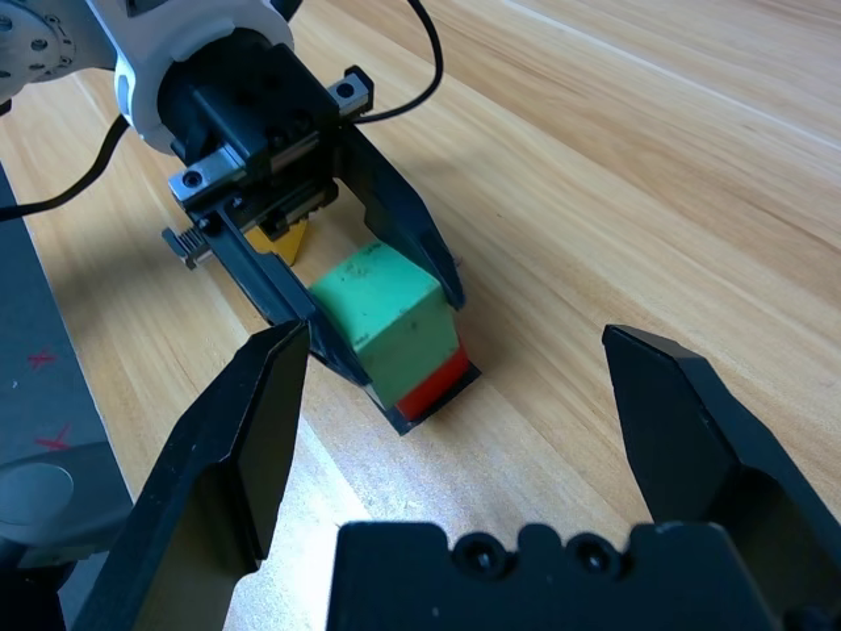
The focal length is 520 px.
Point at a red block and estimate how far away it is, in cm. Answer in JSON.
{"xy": [439, 381], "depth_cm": 24.0}
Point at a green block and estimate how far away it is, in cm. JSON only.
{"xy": [386, 305], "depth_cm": 18.8}
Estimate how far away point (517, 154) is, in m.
0.322
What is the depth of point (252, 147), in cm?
17.0
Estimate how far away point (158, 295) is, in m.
0.320
